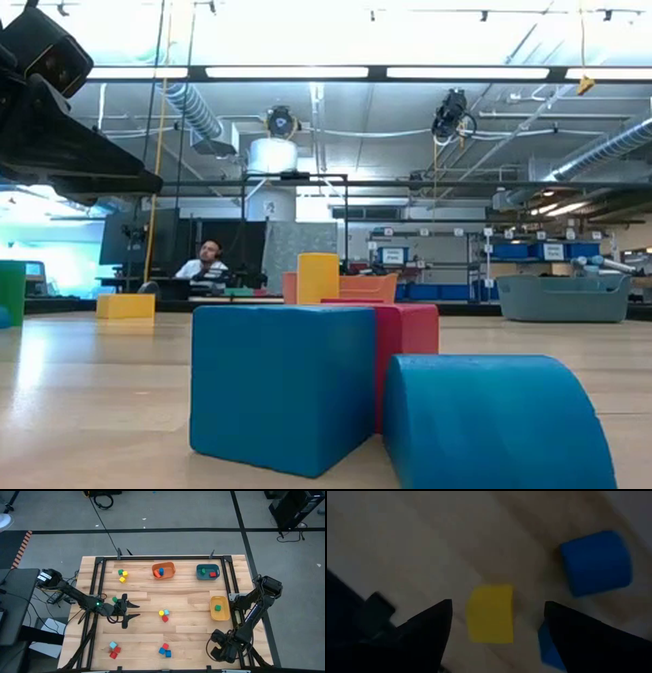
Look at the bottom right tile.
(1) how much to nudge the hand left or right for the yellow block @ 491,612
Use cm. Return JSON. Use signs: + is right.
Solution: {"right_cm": -0.6}
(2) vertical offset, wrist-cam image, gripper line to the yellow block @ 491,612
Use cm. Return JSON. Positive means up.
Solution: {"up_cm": -0.7}
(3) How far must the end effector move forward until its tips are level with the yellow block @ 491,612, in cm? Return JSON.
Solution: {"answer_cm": 0.5}
